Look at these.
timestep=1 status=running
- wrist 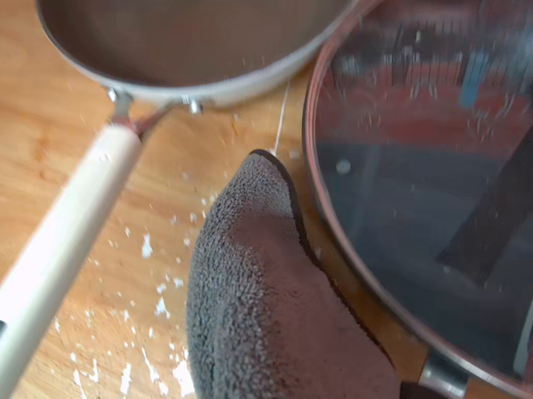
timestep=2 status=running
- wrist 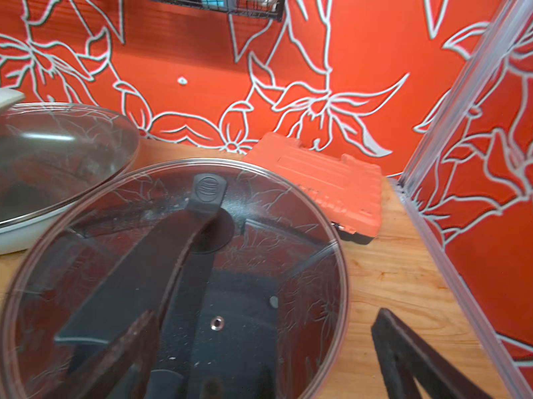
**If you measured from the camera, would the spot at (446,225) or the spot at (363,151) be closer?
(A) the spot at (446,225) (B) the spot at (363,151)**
A

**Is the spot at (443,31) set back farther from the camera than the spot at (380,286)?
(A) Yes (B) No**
A

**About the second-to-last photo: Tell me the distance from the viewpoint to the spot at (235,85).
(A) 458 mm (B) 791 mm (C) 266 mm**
C

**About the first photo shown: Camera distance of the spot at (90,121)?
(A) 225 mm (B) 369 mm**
B

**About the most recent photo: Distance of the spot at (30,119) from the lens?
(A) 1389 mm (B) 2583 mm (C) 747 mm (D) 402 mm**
D

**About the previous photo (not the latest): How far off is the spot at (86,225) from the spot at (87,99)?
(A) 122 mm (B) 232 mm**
B

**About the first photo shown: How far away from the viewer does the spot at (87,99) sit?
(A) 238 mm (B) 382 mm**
B

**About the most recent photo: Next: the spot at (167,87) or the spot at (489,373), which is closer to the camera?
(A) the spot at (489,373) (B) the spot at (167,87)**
A

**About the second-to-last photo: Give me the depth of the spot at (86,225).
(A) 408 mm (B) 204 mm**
B

